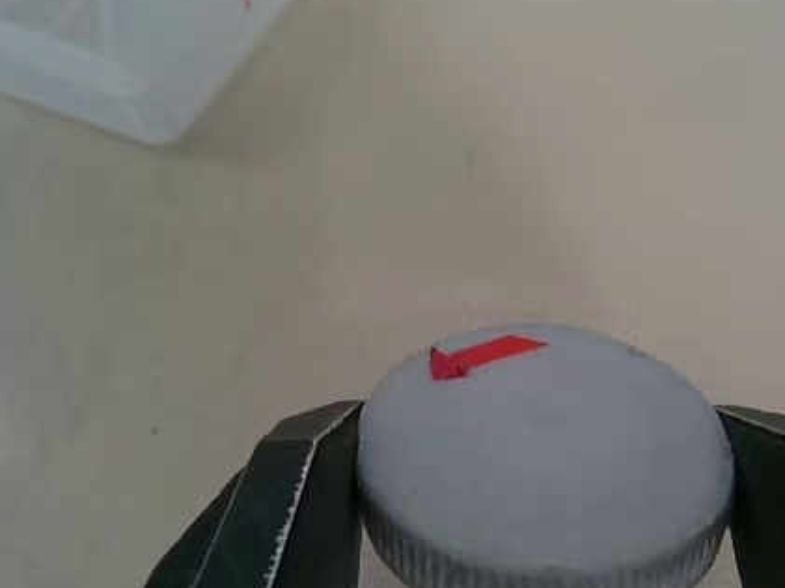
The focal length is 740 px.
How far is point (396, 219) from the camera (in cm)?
14.4
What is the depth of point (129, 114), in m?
0.14
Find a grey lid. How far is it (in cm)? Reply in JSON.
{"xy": [549, 490], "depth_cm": 8.0}
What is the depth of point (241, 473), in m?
0.07
